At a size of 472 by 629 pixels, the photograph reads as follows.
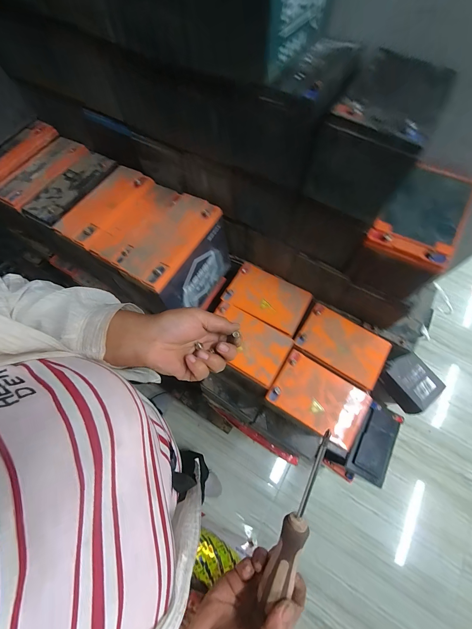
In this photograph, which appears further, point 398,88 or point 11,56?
point 11,56

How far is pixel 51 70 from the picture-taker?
0.420 meters

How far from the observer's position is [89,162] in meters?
0.498

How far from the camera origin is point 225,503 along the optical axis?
3.708 feet

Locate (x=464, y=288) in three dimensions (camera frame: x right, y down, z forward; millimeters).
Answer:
(1573, -181, 1805)

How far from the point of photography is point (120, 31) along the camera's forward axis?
0.298m

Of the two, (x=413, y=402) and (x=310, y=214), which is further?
(x=413, y=402)

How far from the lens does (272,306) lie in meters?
0.498

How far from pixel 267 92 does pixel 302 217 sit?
153 mm

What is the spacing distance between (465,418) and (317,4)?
1.864 metres

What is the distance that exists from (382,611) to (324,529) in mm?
317

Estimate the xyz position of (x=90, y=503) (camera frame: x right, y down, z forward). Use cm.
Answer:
(-10.6, 13.8, 19.1)

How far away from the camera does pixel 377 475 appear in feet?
2.498

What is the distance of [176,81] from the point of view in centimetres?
31.7

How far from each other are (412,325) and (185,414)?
110.0cm

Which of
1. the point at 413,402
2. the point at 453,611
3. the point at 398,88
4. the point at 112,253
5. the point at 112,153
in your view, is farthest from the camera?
the point at 453,611

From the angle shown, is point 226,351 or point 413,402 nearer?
point 226,351

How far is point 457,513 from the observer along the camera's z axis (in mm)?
1244

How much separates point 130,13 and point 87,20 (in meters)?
0.080

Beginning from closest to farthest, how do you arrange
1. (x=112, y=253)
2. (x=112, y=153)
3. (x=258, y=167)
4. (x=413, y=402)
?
(x=258, y=167) < (x=112, y=253) < (x=112, y=153) < (x=413, y=402)

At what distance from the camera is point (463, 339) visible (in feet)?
5.308

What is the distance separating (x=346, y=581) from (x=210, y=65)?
1.639 m

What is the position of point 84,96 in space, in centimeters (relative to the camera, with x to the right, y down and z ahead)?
(-25.3, -36.3, 43.6)
